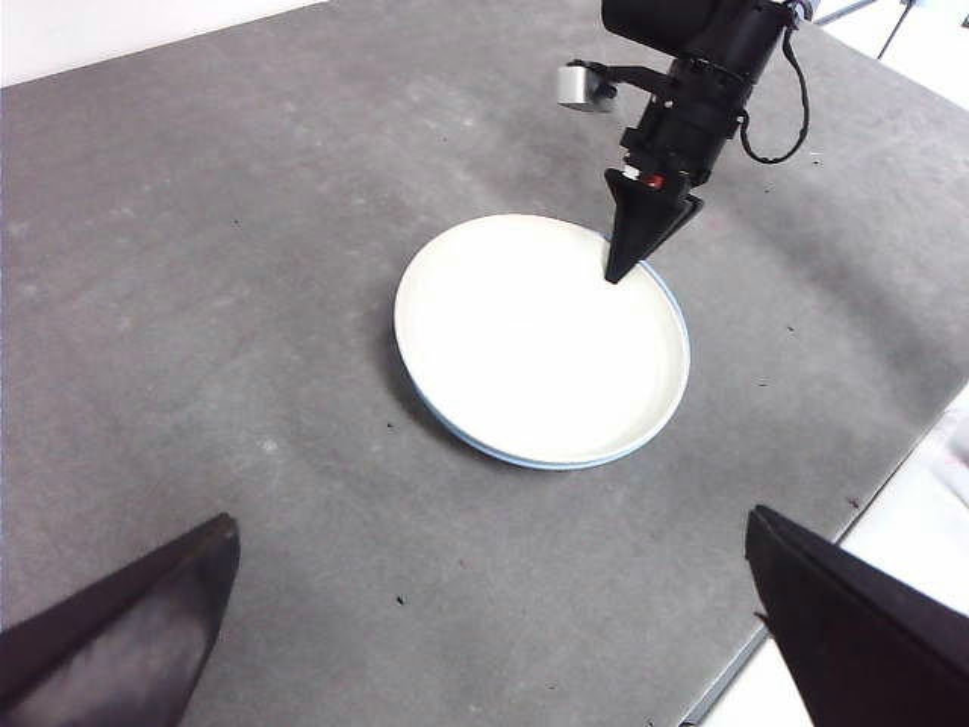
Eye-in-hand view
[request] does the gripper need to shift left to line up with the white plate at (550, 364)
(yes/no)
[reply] no
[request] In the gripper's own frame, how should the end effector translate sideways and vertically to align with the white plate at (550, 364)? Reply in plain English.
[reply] The sideways and vertical offset from the gripper's axis to the white plate at (550, 364) is 4cm to the right and 10cm down.
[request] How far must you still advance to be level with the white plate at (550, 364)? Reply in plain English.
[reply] Moving straight along its axis, the tool tip reaches the level of the white plate at (550, 364) after 36cm.
